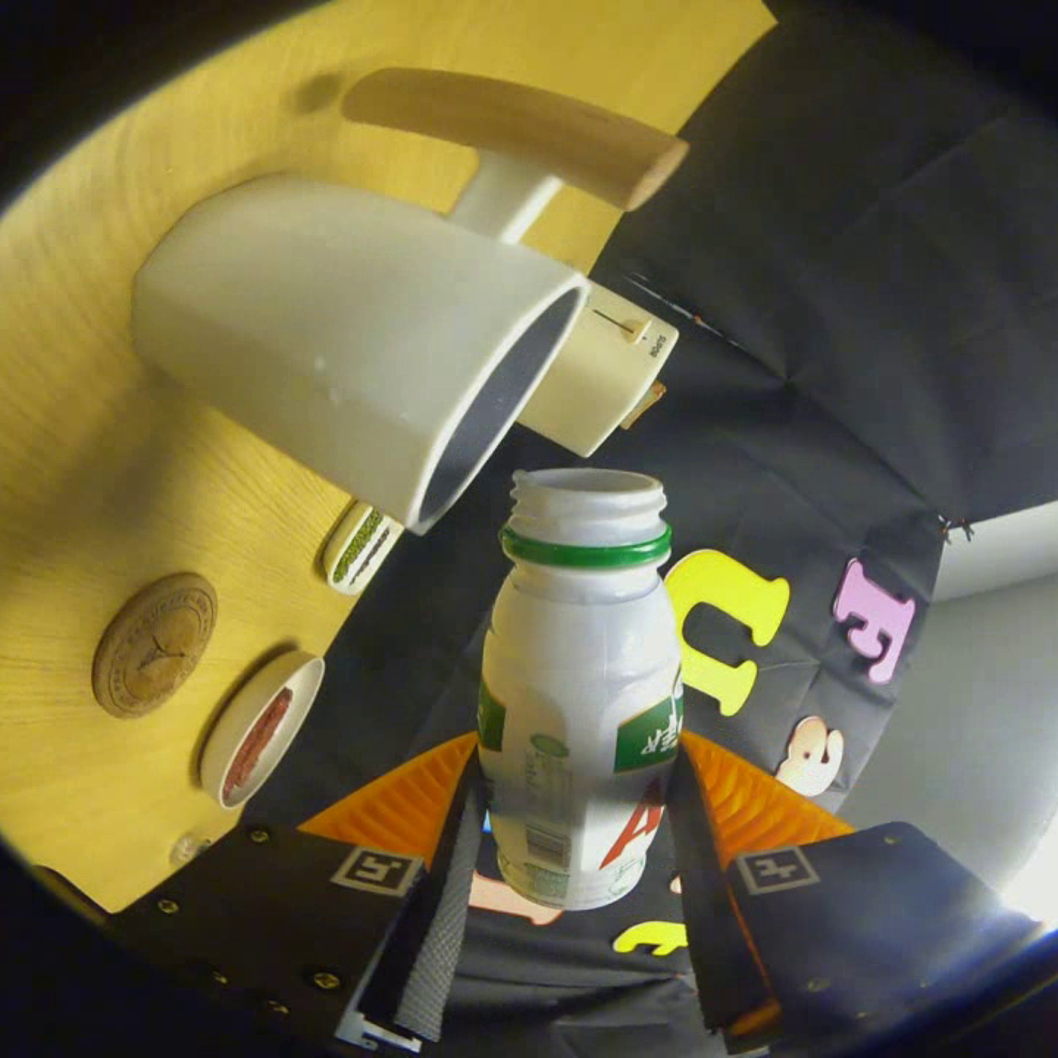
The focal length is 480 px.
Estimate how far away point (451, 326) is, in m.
0.069
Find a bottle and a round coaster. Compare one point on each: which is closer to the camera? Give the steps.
Bottle: pixel (582, 692), depth ≈ 9.6 cm
Round coaster: pixel (178, 626), depth ≈ 17.4 cm
Depths: 9.6 < 17.4
Closer to the camera: bottle
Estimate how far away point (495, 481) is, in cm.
80.3
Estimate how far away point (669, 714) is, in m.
0.106
